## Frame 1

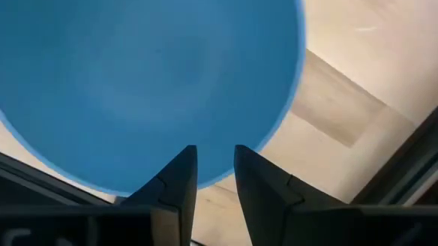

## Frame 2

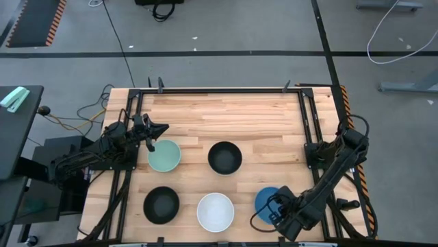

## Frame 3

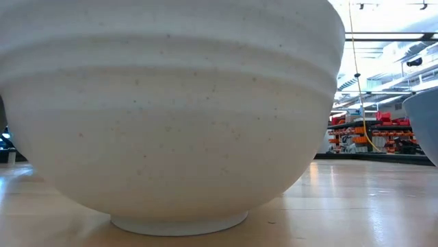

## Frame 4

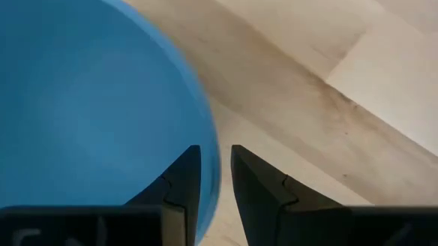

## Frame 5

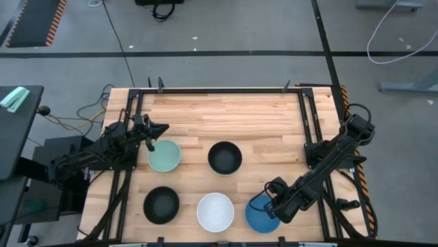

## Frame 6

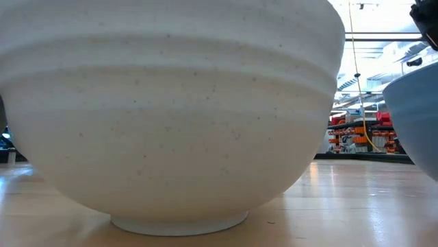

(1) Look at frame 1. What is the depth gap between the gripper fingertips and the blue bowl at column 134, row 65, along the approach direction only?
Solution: 3.0 inches
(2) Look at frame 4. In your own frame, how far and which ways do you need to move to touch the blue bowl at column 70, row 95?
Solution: left by 3.6 inches; up by 0.4 inches; forward by 2.2 inches
